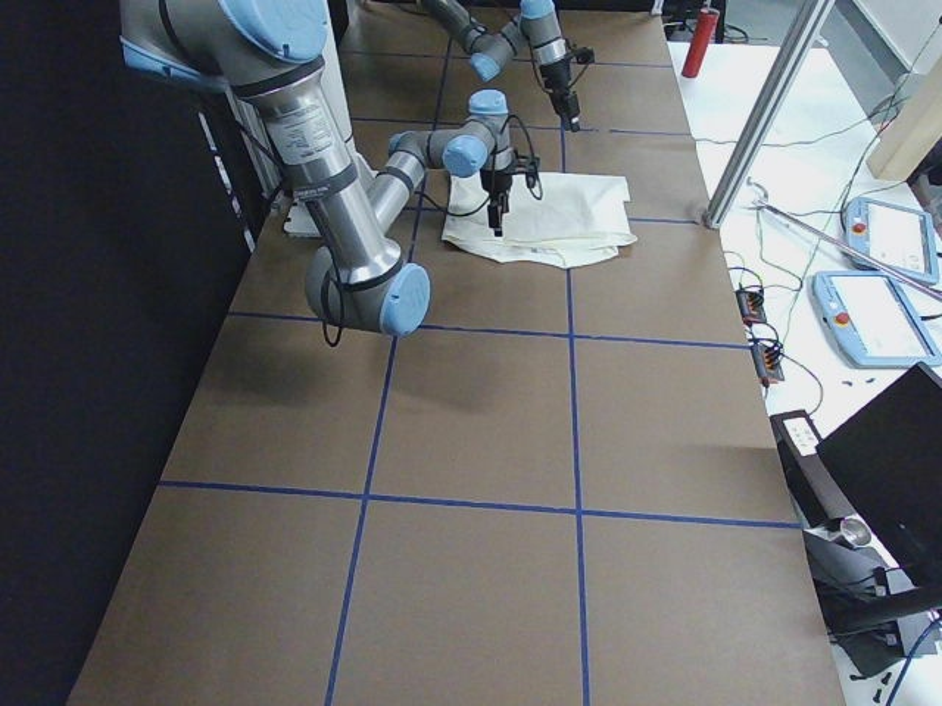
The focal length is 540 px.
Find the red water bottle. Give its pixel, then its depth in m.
(701, 40), 1.966 m
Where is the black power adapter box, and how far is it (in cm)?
(819, 497), 106.7 cm
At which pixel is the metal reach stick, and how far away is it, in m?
(836, 240), 1.531 m
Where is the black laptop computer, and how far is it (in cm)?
(885, 461), 87.8 cm
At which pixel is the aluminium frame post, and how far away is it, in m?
(808, 25), 1.019 m
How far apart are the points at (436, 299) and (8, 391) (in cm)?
80.1
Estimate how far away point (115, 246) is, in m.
0.92
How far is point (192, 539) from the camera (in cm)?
97.6
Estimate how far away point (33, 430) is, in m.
0.78
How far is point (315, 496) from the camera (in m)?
1.02
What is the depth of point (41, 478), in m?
0.80
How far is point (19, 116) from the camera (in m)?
0.71
